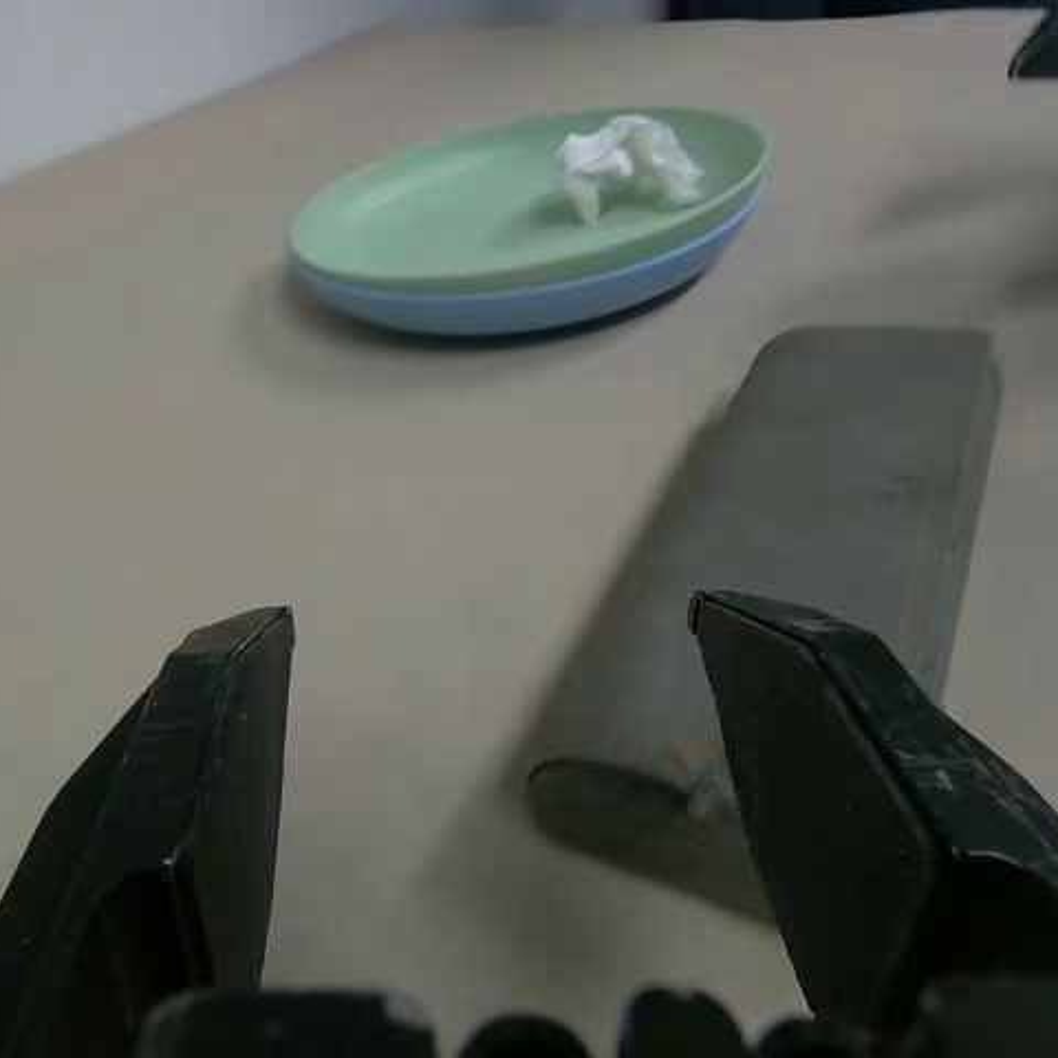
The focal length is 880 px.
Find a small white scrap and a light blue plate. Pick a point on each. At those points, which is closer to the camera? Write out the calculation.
Small white scrap: pixel (638, 153), depth ≈ 34.3 cm
Light blue plate: pixel (545, 307), depth ≈ 28.7 cm
Depths: 28.7 < 34.3
Closer to the camera: light blue plate
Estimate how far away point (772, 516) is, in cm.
17.0
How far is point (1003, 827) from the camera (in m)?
0.060
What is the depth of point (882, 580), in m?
0.152
